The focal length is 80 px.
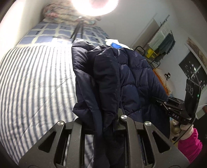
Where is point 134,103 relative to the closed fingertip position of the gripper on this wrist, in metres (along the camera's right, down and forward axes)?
(0.060, 0.008, 0.016)

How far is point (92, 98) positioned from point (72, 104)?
0.633 ft

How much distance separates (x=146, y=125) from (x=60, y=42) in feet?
1.893

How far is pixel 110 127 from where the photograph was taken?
0.075 metres

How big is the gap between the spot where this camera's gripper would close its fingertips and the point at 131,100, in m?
0.056

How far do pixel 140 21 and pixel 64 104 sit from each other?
205.8 centimetres

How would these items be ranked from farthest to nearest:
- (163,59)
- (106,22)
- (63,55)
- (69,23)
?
(163,59)
(106,22)
(69,23)
(63,55)

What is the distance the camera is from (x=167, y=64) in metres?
2.702

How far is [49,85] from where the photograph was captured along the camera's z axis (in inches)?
9.27

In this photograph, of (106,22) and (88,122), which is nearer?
(88,122)

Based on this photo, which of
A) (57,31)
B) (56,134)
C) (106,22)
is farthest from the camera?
(106,22)

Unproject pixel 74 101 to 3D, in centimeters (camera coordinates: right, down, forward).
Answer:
(-9.8, 6.5, 25.0)

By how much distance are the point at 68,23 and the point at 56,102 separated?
3.140 ft

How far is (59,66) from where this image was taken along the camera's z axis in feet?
1.006

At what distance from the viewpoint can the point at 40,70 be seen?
0.247 metres

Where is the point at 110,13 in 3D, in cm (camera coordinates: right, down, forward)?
(11.7, -122.5, 103.5)

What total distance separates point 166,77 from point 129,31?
5.252 feet

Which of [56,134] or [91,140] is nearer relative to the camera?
[56,134]

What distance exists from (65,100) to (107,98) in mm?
206

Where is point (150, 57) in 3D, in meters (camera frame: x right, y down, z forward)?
(1.584, -0.853, 2.248)

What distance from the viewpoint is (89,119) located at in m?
0.073

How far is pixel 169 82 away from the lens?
1.737m

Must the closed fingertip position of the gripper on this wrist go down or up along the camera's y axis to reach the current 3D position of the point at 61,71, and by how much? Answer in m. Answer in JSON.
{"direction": "up", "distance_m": 0.080}

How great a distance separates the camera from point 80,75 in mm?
82

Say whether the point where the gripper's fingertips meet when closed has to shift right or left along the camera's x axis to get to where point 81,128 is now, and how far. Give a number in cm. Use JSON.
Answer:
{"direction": "left", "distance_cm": 2.0}

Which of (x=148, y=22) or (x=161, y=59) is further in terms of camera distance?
(x=161, y=59)

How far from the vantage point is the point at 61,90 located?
0.252m
